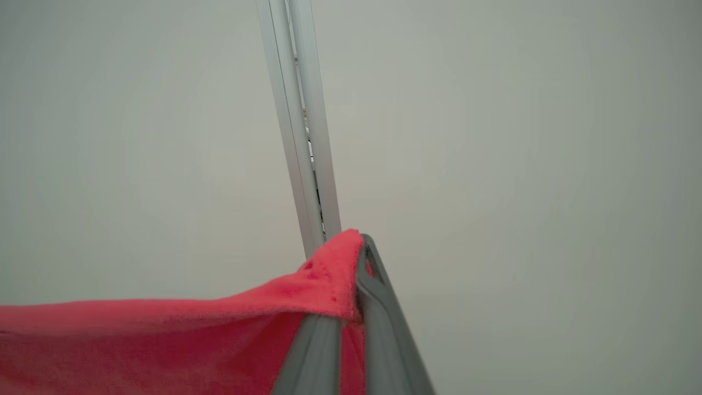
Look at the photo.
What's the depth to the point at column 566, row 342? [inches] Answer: 17.7 inches
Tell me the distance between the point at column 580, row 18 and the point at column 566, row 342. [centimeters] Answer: 50.5 centimeters
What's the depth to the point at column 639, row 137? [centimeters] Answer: 35.0 centimeters
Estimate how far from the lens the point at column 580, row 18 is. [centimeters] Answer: 32.8 centimeters
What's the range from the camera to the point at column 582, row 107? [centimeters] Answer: 35.4 centimeters
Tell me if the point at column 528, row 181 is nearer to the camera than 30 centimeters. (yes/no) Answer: No
